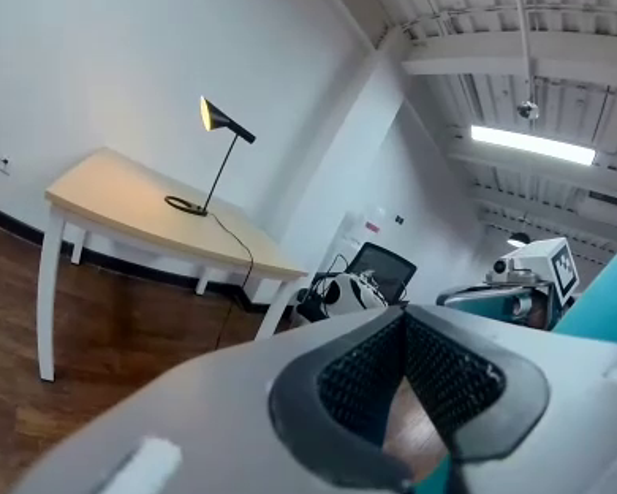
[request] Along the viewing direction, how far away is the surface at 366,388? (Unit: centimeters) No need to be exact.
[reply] It's about 9 cm away.
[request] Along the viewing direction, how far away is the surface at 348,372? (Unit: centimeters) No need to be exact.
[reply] It's about 8 cm away.
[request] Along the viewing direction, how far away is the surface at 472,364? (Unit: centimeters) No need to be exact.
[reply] It's about 6 cm away.
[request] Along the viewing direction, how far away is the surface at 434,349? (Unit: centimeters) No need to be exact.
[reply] It's about 8 cm away.
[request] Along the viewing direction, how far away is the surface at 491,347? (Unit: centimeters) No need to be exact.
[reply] It's about 6 cm away.
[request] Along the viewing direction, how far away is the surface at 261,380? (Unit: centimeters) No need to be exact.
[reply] It's about 7 cm away.
